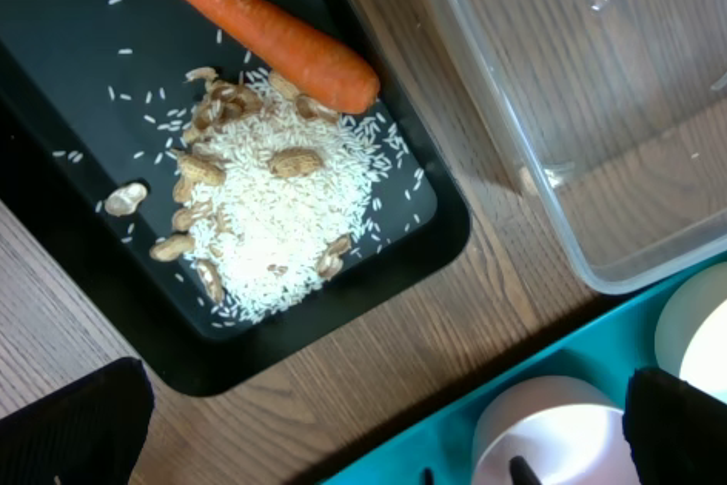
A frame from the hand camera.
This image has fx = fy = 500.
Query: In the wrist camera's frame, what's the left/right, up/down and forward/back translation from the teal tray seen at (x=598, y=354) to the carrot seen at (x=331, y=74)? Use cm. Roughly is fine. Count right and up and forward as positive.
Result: (-17, 16, -9)
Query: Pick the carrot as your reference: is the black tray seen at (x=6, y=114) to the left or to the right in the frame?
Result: left
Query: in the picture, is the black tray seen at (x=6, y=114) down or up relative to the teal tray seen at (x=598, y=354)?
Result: up
